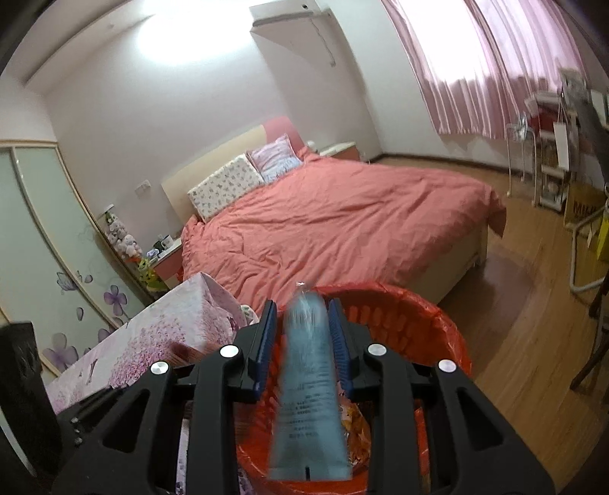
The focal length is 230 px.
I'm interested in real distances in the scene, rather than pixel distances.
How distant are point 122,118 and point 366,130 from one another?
2.895 metres

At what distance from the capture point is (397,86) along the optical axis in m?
2.015

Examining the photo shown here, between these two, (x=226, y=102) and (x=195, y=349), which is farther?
(x=226, y=102)

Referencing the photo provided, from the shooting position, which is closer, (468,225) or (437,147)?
(468,225)

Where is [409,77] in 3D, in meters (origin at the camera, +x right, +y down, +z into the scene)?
(1.101, -1.802, 1.799)

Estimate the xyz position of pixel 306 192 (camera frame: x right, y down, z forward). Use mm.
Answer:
(10, -372, 1520)

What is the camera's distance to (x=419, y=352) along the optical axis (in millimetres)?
262

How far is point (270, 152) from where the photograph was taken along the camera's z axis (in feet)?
7.126

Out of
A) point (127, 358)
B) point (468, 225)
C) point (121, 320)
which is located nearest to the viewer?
point (127, 358)

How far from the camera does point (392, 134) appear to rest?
255.8 cm

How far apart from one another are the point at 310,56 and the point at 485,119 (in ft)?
6.693

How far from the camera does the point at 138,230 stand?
2001 millimetres

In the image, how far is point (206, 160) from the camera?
2036mm

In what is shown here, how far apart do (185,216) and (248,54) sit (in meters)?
1.895

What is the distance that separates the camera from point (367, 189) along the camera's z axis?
115.8 cm

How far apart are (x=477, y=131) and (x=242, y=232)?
217.9 cm

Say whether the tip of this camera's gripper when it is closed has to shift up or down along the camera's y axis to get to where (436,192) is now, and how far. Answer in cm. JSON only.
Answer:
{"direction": "up", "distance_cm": 27.1}

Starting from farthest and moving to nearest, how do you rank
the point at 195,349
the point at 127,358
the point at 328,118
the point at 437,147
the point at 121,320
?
the point at 328,118
the point at 437,147
the point at 121,320
the point at 127,358
the point at 195,349

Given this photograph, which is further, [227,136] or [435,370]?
[227,136]

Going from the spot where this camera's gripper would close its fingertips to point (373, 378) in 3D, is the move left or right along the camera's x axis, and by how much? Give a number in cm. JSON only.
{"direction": "right", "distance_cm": 2.1}

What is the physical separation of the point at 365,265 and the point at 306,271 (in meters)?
0.205

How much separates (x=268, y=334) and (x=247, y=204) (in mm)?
1880

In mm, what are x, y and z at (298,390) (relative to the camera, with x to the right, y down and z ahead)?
(-3, 59, 85)

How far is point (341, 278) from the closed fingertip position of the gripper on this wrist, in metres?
0.575

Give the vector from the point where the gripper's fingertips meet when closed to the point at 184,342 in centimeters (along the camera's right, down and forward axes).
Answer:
(-19.6, 11.6, 19.6)

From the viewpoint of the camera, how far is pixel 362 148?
278.0 cm

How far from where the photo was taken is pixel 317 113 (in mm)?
2395
